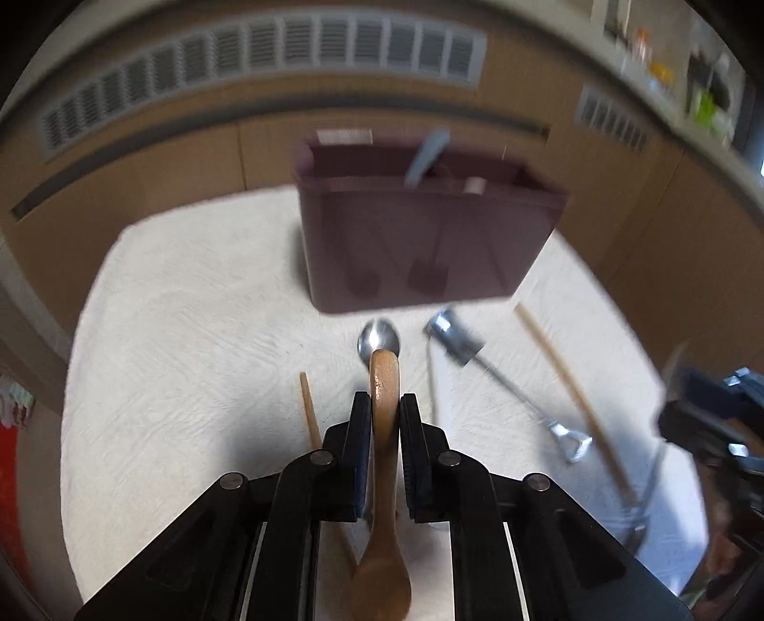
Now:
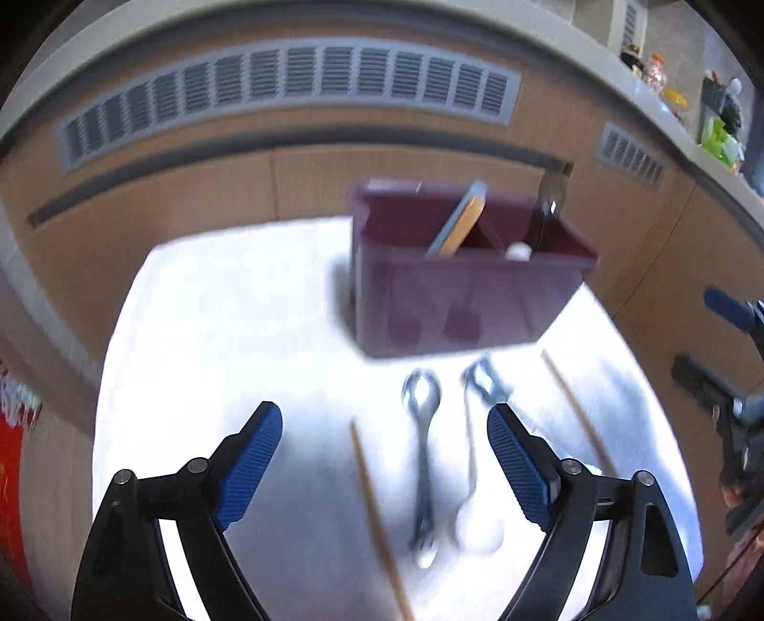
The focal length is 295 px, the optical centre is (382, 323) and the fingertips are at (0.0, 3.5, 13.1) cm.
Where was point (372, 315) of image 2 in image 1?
[318, 261]
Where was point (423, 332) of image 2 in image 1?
[382, 284]
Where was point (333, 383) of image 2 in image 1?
[284, 339]
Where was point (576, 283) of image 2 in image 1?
[546, 228]
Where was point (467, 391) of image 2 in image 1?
[430, 345]
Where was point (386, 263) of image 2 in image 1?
[322, 199]
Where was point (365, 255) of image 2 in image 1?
[301, 193]
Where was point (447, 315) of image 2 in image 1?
[410, 268]
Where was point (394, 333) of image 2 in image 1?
[348, 284]
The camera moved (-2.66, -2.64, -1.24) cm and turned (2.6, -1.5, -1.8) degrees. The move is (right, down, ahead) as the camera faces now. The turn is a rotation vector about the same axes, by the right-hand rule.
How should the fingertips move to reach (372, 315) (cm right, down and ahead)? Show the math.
Match in image 1: (318, 261)
Lens distortion: small
Corrected for the turn = (318, 261) rotated by (-2.6, 1.5, 1.8) degrees = (328, 273)
Shift in x = 328 - 372 = -44 px
Pixels from centre = 328 - 382 = -54 px
Depth = (focal length · move right - pixels from centre · move ahead) / shift = (295 · (-2.66) - (-54) · (-1.24)) / (-44) = (-784.7 - 66.96) / (-44) = -851.66 / (-44) = 19.4 cm
Right of the camera = (x - centre x) · depth / focal length = (372 - 382) · 19.4 / 295 = -0.7 cm
Down from the camera = (y - centre y) · depth / focal length = (315 - 323) · 19.4 / 295 = -0.5 cm
From the fingertips = (right, down, depth) - fingertips = (-0.7, -0.5, 19.4) - (0.0, 3.5, 13.1) = (-0.7, -4.0, 6.3) cm
Between the fingers? no
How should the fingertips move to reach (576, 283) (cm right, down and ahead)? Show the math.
Match in image 1: (546, 228)
Lens distortion: too large to triangulate
Depth by eye ≈ 19.0 cm
Right of the camera ≈ 15.0 cm
Down from the camera ≈ -3.0 cm
From the fingertips = (right, down, depth) - fingertips = (15.0, -3.0, 19.0) - (0.0, 3.5, 13.1) = (15.0, -6.5, 5.9) cm
Between the fingers? no
